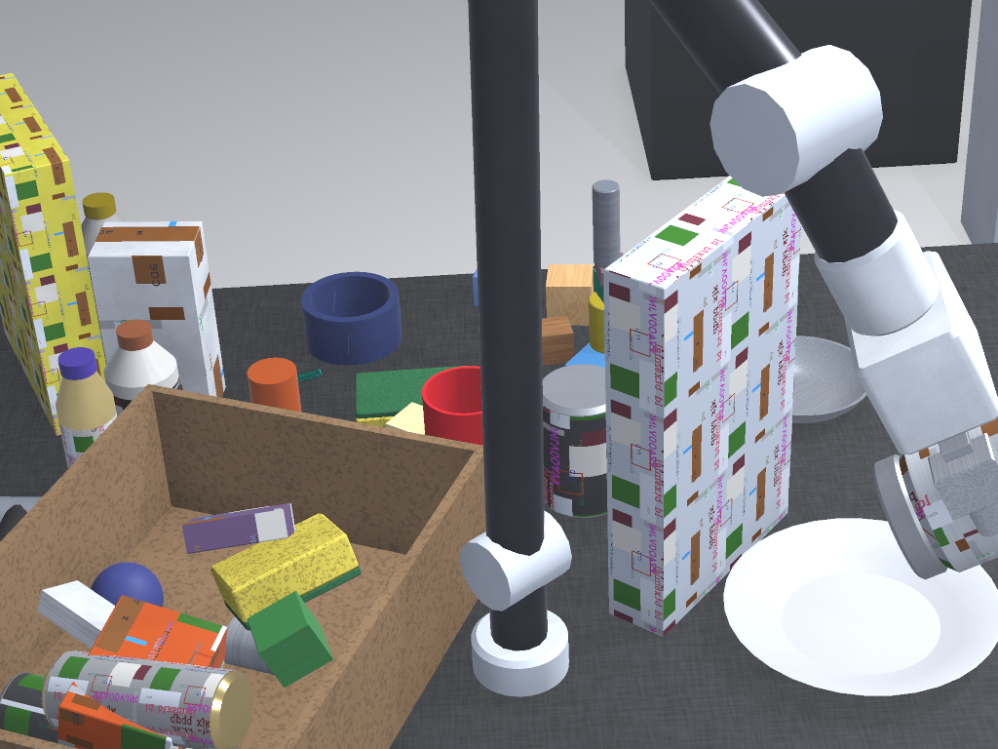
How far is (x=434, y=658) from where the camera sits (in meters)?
1.480

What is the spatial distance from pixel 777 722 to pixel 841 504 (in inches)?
10.64

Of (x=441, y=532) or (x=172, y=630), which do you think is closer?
(x=172, y=630)

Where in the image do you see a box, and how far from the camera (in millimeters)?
[41, 251], 1677 millimeters

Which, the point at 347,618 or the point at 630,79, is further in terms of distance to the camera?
the point at 630,79

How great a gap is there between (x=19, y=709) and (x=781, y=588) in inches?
22.90

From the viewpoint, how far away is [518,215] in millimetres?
1245

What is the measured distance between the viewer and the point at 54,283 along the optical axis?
1.697 meters

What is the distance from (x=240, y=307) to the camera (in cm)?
194.9

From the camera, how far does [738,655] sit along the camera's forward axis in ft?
4.876

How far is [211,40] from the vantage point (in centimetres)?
402.8

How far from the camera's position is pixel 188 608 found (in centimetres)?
155.7

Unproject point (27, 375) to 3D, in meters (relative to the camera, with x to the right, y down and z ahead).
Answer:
(-0.442, 0.001, 1.849)

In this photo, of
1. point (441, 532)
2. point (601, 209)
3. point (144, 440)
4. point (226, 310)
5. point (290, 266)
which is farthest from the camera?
point (290, 266)

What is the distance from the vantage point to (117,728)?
1276 mm

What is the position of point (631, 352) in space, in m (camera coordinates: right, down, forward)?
(0.093, -0.015, 1.386)

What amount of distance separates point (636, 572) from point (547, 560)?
10.7cm

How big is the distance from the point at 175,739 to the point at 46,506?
283 mm
